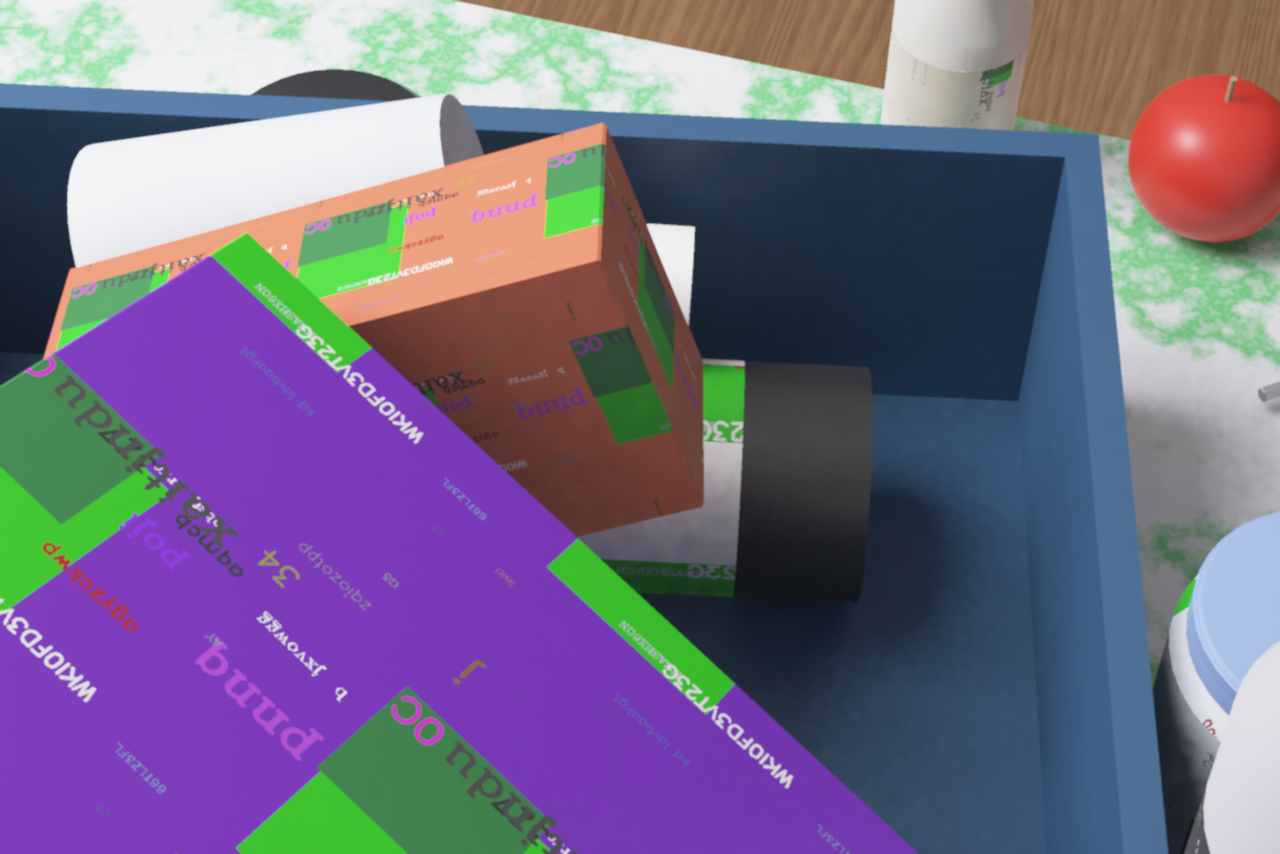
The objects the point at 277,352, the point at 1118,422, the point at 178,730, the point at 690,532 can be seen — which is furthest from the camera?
the point at 690,532

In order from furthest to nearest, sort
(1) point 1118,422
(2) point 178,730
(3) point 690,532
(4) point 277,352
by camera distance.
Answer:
(3) point 690,532 > (1) point 1118,422 > (4) point 277,352 > (2) point 178,730

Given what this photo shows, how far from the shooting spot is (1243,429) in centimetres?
93.3

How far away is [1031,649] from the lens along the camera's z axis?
0.86 m

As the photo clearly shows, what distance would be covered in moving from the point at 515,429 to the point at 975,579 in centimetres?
21.7

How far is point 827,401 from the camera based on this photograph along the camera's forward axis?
832 mm

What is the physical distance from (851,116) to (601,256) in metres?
0.36

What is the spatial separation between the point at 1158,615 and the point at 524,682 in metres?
0.32

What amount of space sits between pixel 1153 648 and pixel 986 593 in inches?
2.23

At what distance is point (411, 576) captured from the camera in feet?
2.09

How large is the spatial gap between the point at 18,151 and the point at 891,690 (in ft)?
1.09

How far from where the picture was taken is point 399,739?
0.60 metres

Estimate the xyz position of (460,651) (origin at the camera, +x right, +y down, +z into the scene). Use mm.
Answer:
(-42, 53, 629)

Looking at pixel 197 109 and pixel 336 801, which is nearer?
pixel 336 801

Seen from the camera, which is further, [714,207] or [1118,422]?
[714,207]

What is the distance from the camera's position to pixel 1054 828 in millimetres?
800

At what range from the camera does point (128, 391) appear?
630 millimetres

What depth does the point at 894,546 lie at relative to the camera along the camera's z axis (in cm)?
89.2

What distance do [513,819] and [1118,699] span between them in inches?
7.40

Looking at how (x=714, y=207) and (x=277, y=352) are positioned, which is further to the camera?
(x=714, y=207)

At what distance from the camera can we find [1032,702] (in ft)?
2.79

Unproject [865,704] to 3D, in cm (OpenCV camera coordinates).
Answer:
(7.2, 8.8, 84.9)

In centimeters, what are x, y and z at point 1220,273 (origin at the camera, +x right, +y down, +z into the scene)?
(21.4, -5.7, 98.3)
